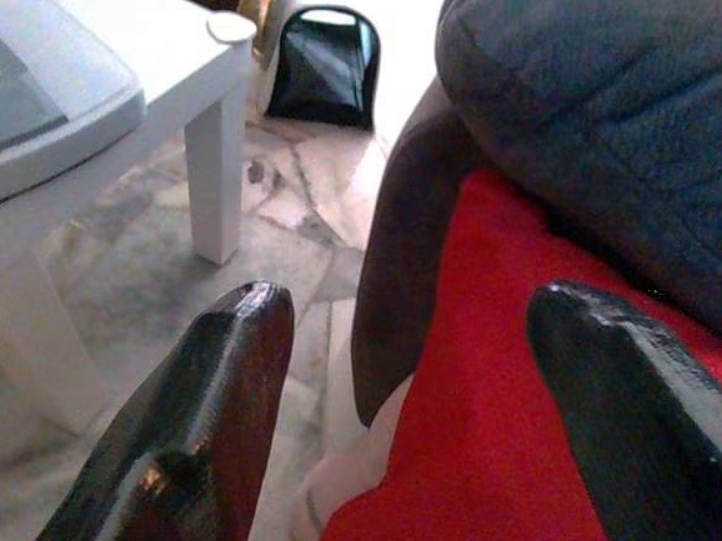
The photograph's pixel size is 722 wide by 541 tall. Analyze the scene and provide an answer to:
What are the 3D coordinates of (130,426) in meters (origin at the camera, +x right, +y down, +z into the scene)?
(-0.028, 0.019, 0.062)

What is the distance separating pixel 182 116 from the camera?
46.3 centimetres

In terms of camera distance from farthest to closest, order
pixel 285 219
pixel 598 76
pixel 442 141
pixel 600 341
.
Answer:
pixel 285 219 → pixel 442 141 → pixel 598 76 → pixel 600 341

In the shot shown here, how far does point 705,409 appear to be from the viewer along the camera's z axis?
2.35 inches

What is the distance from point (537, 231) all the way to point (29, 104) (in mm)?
304

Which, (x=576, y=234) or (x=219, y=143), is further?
(x=219, y=143)

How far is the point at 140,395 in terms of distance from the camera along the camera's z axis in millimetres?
67

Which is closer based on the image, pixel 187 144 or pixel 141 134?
pixel 141 134

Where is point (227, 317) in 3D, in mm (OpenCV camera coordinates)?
(-21, 7, 79)

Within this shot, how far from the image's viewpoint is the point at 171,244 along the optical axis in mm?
775

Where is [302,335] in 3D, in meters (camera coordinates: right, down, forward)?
(-0.082, 0.093, 0.724)

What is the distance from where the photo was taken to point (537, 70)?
183mm

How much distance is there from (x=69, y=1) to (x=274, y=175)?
0.453 metres

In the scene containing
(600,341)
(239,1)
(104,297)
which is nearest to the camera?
(600,341)

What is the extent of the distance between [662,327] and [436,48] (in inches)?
7.33

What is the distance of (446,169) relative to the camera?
0.272 metres

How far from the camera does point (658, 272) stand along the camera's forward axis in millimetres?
217

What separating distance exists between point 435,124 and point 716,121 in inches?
5.25

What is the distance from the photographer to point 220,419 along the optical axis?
0.063m

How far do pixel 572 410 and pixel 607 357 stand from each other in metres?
0.017

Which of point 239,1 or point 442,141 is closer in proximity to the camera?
point 442,141

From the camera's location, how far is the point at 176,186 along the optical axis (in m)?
0.838

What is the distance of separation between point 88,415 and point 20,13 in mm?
424
